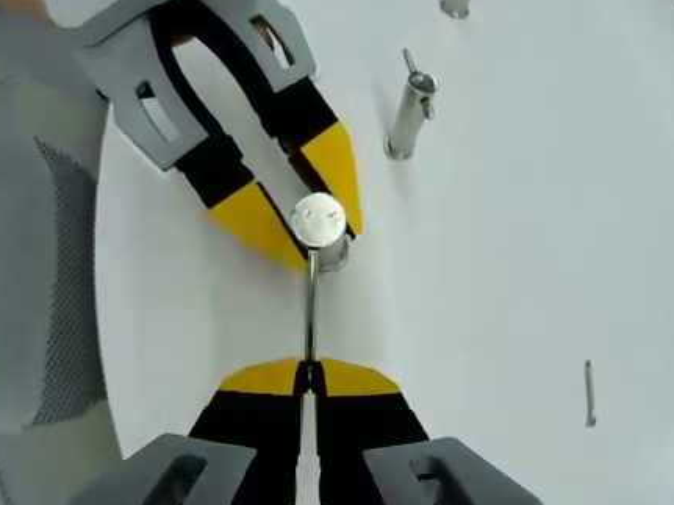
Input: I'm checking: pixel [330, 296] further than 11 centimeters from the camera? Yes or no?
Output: yes
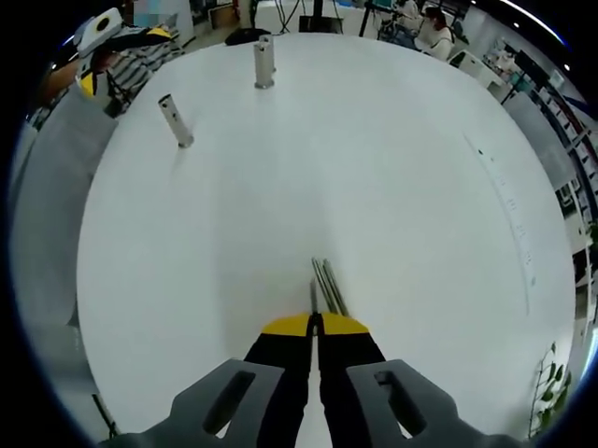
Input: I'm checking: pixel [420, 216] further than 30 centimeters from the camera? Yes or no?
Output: no
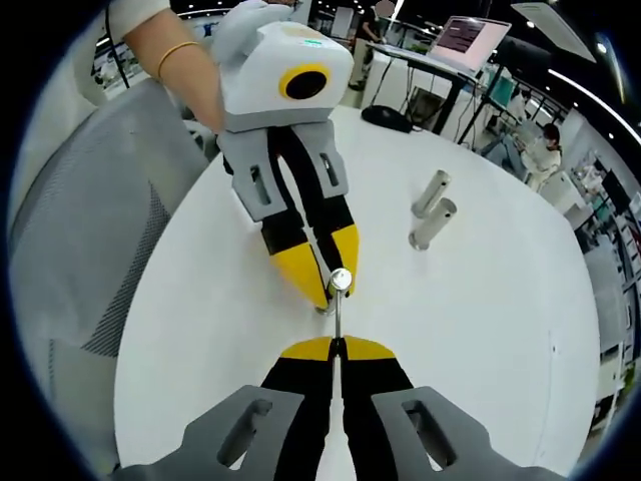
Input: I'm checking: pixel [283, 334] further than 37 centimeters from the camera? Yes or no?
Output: no
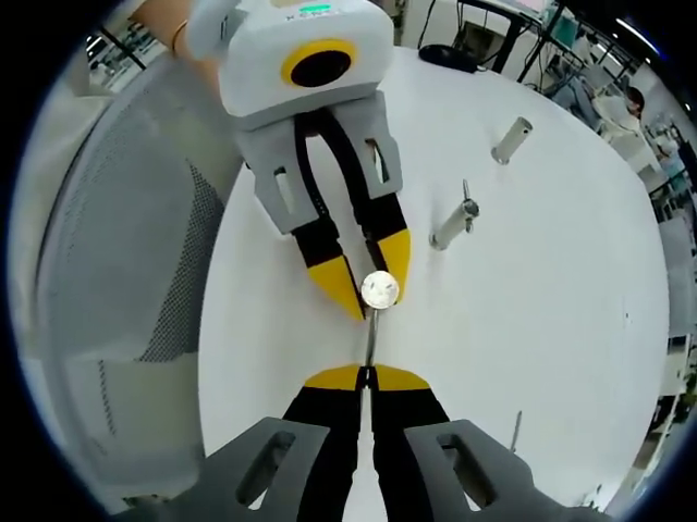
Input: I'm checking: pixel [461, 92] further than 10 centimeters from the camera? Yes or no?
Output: yes
